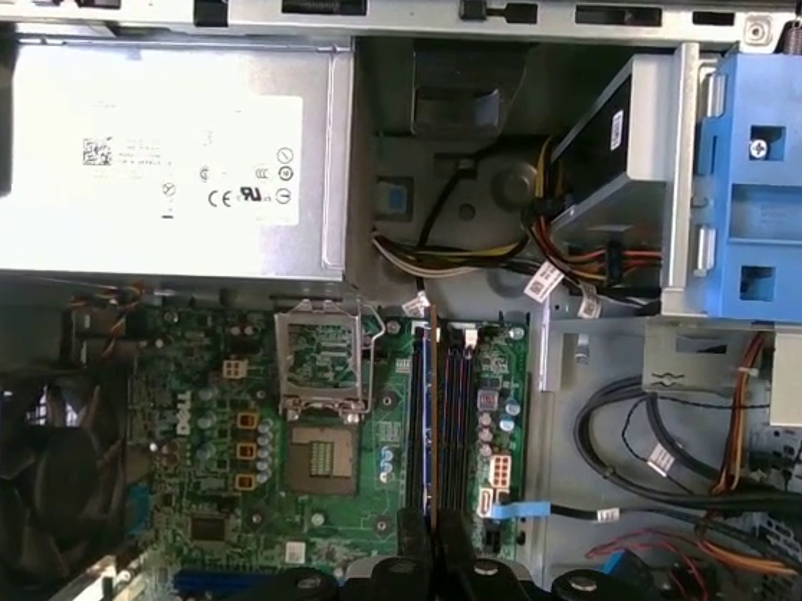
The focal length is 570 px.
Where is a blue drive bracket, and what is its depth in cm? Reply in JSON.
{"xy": [772, 183], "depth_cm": 17.3}
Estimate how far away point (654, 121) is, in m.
0.18
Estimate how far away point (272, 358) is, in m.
0.33
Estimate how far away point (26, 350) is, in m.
0.24
